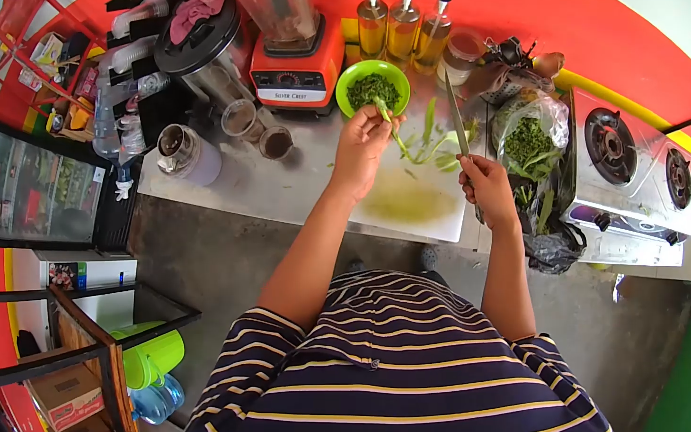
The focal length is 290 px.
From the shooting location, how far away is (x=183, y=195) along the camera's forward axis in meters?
0.72

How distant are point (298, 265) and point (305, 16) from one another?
38.7 cm

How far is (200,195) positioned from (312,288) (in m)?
0.49

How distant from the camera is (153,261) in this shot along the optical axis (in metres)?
1.51

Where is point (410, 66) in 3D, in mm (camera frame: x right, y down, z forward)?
(160, -389, 672)

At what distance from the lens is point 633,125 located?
50.9 cm

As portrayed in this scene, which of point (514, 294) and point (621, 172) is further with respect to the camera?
point (621, 172)

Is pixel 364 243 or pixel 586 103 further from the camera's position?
pixel 364 243

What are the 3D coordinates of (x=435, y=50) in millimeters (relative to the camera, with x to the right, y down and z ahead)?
(199, -385, 571)

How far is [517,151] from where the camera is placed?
0.61m

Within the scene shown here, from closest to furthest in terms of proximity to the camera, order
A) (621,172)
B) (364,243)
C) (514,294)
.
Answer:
(514,294)
(621,172)
(364,243)

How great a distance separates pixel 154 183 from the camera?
2.350 ft

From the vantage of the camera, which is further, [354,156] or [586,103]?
[586,103]

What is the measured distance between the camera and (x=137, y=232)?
4.979 ft

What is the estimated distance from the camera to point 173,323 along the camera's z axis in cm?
131.8

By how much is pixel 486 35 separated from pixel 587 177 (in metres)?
0.43

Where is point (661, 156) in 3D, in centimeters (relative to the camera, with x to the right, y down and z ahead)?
(97.2, -17.0, 47.3)

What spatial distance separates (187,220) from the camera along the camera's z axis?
1.53 meters

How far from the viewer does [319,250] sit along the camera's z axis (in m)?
0.41

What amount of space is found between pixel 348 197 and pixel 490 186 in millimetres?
230

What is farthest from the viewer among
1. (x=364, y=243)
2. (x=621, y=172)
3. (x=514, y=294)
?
(x=364, y=243)

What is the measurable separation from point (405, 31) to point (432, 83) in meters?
0.24

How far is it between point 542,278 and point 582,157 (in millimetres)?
1124
